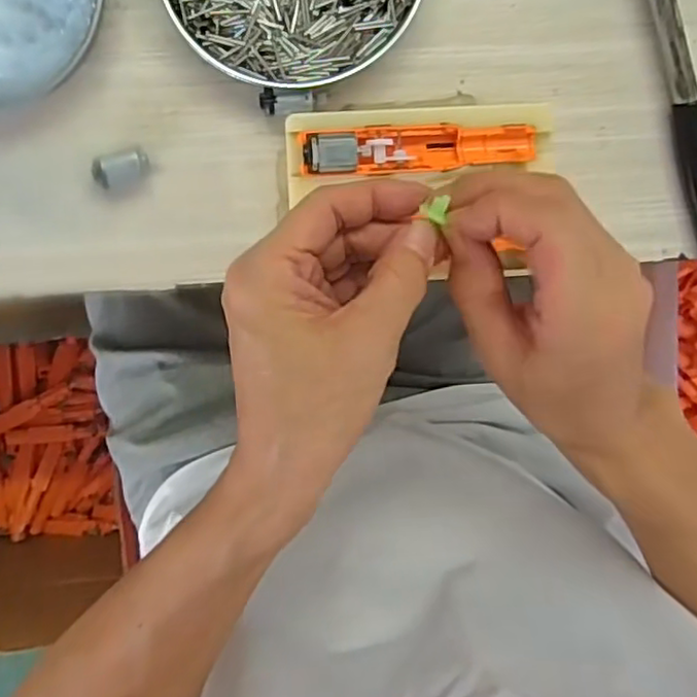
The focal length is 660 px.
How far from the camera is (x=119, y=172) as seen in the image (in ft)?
1.038

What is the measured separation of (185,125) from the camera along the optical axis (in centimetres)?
32.9

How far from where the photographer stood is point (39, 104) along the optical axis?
1.008 feet

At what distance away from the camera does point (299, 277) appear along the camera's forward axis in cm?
24.9

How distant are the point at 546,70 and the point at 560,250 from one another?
160 mm

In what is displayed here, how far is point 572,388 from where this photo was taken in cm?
27.0

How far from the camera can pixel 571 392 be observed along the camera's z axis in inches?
10.74

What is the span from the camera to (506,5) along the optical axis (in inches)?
12.94

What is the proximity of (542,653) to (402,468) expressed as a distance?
0.405 ft

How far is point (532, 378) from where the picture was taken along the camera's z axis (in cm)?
27.5

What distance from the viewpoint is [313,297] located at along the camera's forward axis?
0.254m

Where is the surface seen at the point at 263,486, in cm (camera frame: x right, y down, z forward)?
(-3.3, 4.7, 25.5)

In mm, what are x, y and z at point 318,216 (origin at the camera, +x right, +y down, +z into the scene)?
(-12, -54, 250)

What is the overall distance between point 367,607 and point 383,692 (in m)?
0.052

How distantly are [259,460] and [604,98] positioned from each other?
26.5 centimetres

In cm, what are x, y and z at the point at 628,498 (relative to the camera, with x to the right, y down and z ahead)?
(11.9, 5.9, 31.5)

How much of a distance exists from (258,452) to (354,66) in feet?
0.636

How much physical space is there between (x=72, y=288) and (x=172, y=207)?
0.227 ft
